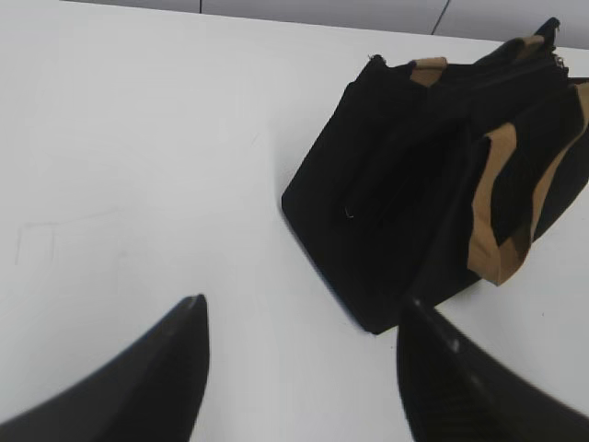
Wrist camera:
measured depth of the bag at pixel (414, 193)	314 mm
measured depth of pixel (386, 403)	354 mm
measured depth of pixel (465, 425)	77 mm
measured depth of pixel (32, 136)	465 mm
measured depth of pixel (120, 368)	81 mm
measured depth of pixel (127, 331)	359 mm
